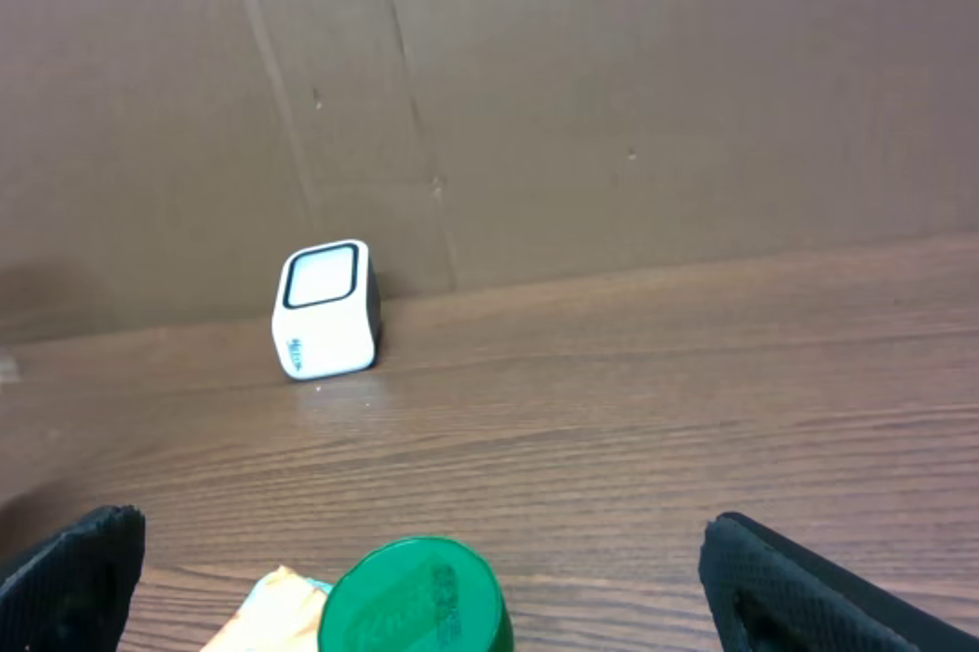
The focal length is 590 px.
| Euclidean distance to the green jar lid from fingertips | 4.9in |
